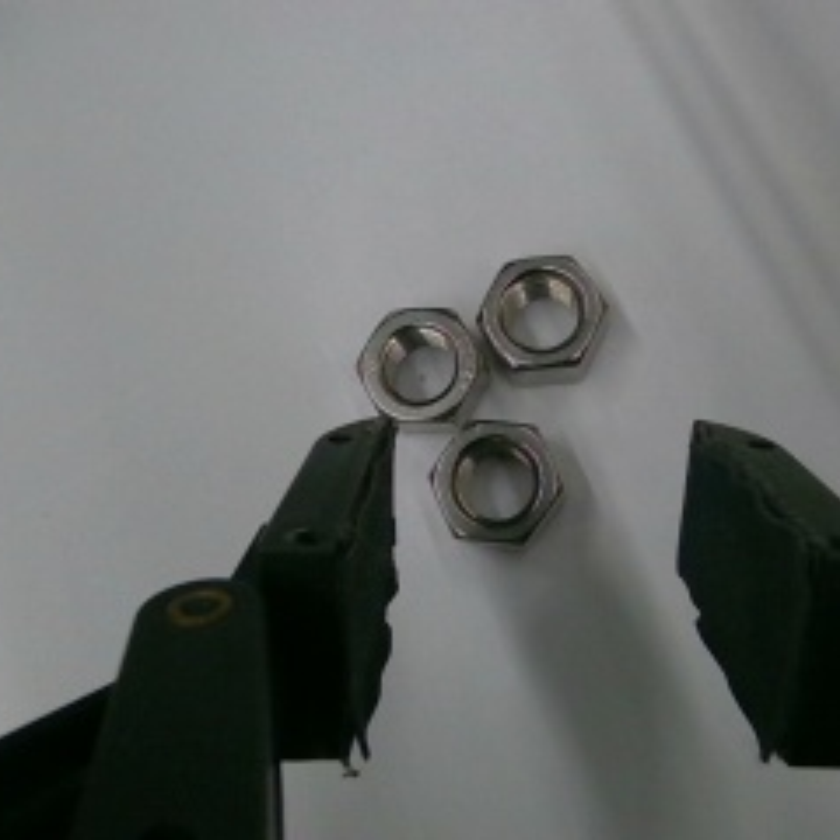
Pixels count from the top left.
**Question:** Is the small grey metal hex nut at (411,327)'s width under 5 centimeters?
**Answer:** yes

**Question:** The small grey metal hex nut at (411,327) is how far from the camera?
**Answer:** ~14.3 centimeters

